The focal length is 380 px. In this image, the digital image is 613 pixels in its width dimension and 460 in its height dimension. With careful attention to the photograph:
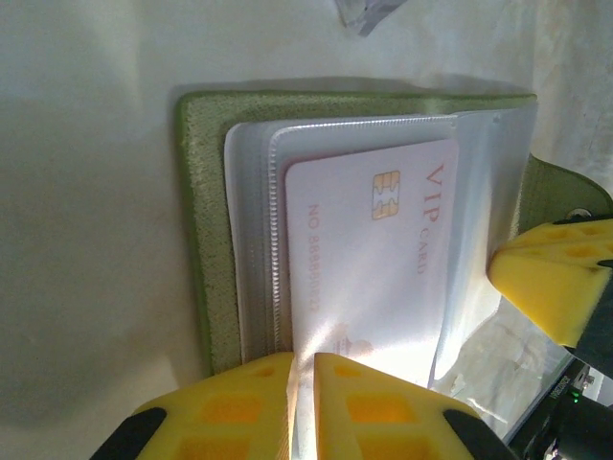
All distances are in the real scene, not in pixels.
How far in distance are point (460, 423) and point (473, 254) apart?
93 mm

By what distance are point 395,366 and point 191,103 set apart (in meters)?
0.092

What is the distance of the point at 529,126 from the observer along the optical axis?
0.520 ft

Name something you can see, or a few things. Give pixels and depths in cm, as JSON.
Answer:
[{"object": "pale card", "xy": [369, 259], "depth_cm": 9.3}]

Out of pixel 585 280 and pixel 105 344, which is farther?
pixel 585 280

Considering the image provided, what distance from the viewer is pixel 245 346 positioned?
0.086 meters

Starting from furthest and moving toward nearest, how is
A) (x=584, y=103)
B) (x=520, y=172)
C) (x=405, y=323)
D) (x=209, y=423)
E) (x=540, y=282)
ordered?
1. (x=584, y=103)
2. (x=520, y=172)
3. (x=540, y=282)
4. (x=405, y=323)
5. (x=209, y=423)

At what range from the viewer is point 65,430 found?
6.9 centimetres

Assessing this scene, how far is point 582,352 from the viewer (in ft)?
0.440

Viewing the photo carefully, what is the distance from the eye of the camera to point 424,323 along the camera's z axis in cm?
11.6

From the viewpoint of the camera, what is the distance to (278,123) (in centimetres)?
7.3

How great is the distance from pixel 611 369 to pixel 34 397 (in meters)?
0.172

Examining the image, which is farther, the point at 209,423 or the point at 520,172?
the point at 520,172

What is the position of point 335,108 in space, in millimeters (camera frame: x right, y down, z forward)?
(8, -29, 88)

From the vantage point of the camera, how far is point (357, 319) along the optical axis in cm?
9.7

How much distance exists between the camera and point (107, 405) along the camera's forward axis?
0.073 m

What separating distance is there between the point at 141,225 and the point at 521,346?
0.268 meters

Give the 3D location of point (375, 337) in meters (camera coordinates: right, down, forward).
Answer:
(0.021, 0.029, 0.103)
